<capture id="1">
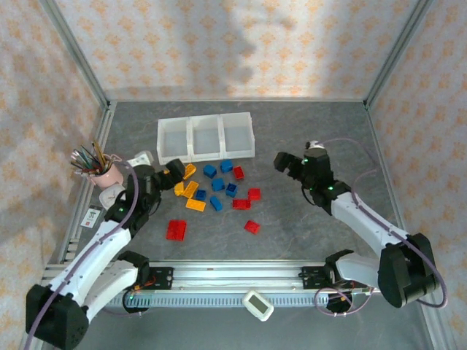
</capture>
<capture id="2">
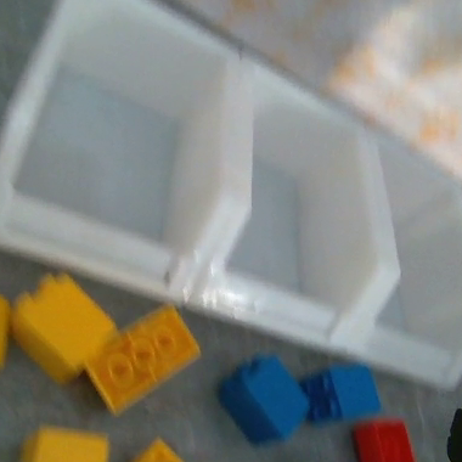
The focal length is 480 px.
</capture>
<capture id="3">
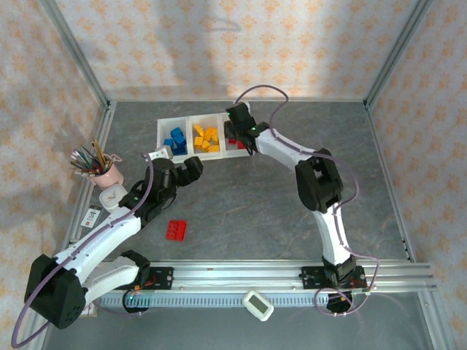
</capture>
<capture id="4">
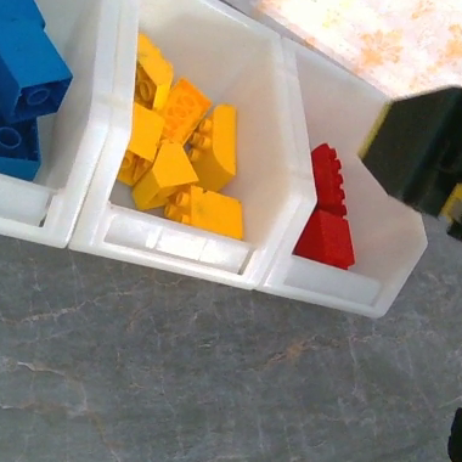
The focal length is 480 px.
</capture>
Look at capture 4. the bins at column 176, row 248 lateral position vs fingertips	2 centimetres left.
